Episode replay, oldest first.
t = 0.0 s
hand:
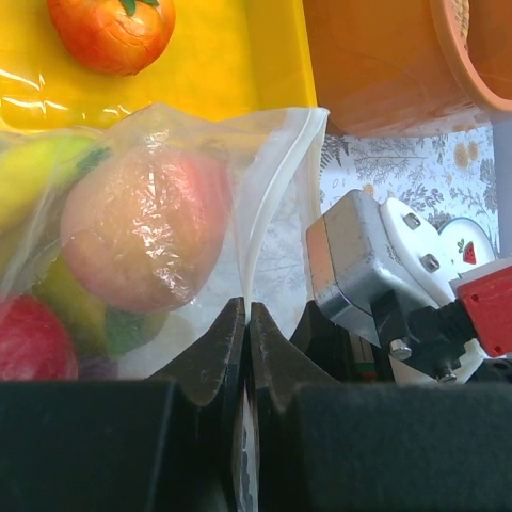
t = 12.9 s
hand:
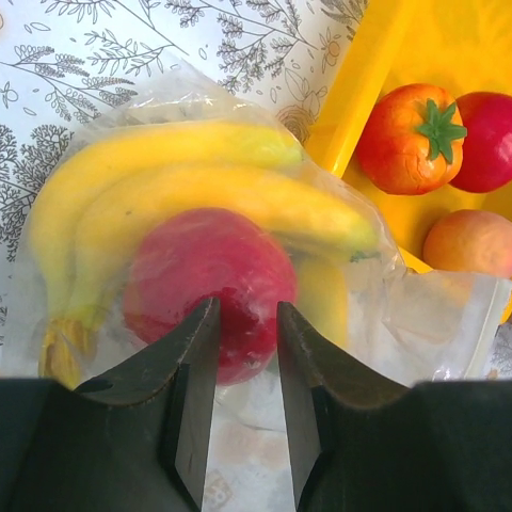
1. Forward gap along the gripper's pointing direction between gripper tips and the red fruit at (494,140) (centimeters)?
About 19.0 cm along the axis.
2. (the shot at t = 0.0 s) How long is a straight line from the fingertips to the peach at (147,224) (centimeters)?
It's 5.6 cm.
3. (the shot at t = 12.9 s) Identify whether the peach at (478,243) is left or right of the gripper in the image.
For the peach at (478,243), it's right.
